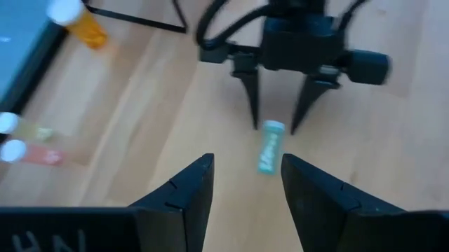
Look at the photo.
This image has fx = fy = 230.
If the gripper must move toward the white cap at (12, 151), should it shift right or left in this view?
left
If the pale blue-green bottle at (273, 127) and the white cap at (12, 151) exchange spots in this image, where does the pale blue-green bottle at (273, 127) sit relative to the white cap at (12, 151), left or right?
left
